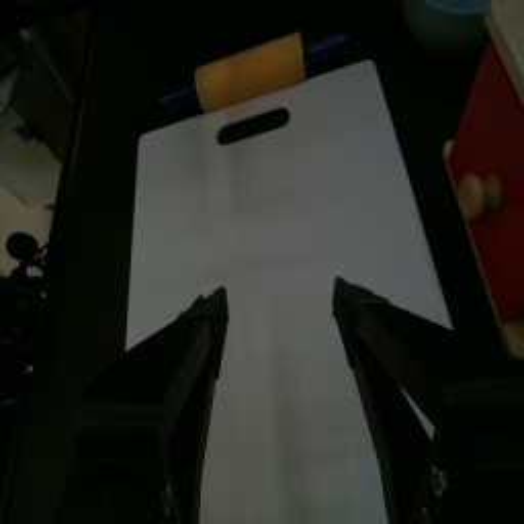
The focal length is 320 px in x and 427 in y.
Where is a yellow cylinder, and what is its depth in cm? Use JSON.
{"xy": [275, 64], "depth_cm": 31.6}
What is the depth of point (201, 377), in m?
0.117
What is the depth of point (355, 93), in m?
0.320
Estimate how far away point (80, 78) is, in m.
0.436
